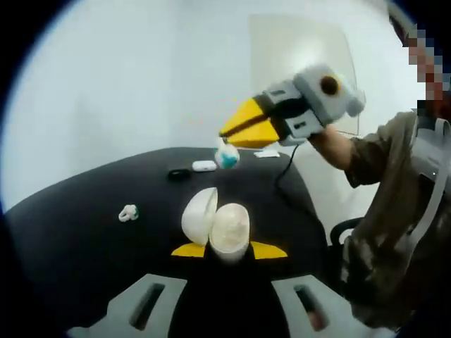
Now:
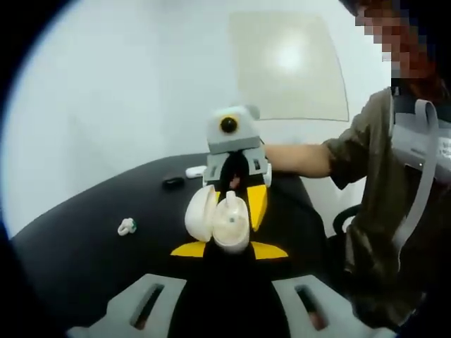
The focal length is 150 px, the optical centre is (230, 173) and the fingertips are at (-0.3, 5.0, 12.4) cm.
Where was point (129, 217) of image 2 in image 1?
[131, 203]
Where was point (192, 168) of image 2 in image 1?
[199, 162]
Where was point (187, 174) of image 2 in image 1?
[194, 168]
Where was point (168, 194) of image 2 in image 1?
[174, 185]
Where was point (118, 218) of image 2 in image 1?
[119, 204]
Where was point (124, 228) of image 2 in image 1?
[125, 214]
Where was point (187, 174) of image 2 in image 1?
[193, 167]
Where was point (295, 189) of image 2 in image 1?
[299, 192]
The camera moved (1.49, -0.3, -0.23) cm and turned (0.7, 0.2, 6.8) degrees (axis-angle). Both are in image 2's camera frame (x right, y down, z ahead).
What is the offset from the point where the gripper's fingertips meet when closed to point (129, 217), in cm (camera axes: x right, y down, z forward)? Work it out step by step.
In image 1: (131, 203)
Lens distortion: too large to triangulate
Depth by eye ≈ 18.6 cm
Right of the camera ≈ -15.7 cm
Down from the camera ≈ 6.8 cm
Offset = (right, down, depth) - fingertips = (-15.7, 6.8, 18.6) - (-0.3, 5.0, 12.4) = (-15.4, 1.8, 6.2) cm
Would closing now pinch that exact spot? no
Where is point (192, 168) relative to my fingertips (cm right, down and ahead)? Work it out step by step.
In image 1: (199, 162)
Lens distortion: small
Corrected for the turn = (199, 162) rotated by (-0.7, -0.2, -6.8) degrees = (197, 168)
Parallax in x = 197 - 192 = 5 px, too small to triangulate
Depth by eye ≈ 36.4 cm
Right of the camera = (x - centre x) · depth / focal length = (192 - 230) · 36.4 / 150 = -9.2 cm
Down from the camera = (y - centre y) · depth / focal length = (168 - 173) · 36.4 / 150 = -1.2 cm
Offset = (right, down, depth) - fingertips = (-9.2, -1.2, 36.4) - (-0.3, 5.0, 12.4) = (-8.9, -6.2, 24.0) cm
Would closing now pinch that exact spot? no
